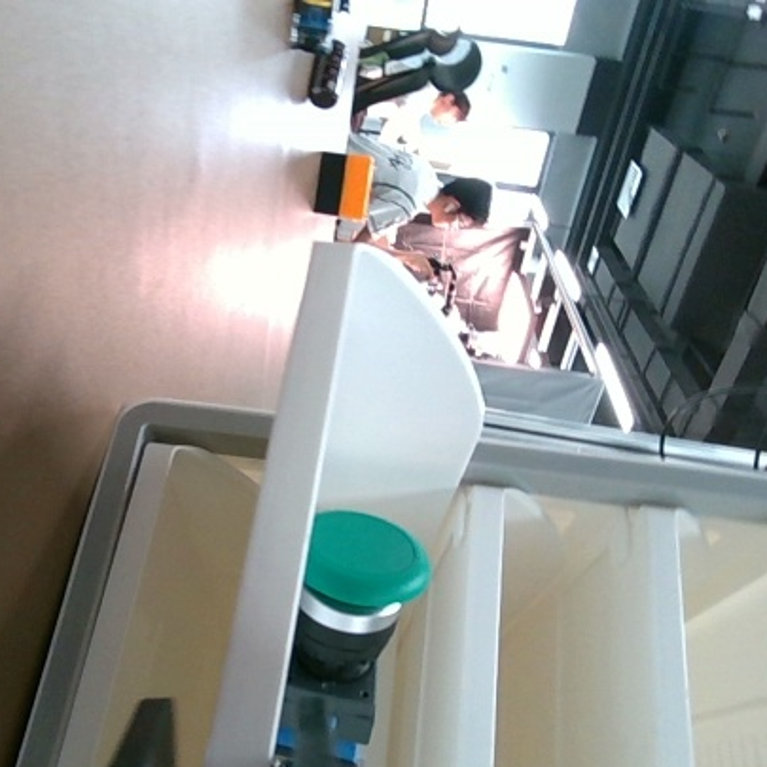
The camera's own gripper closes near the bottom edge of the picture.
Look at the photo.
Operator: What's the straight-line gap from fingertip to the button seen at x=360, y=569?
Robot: The button seen at x=360, y=569 is 5.0 centimeters away.
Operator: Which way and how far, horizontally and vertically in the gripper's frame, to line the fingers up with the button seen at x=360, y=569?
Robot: It's 3.0 centimeters to the right and 3.4 centimeters up.
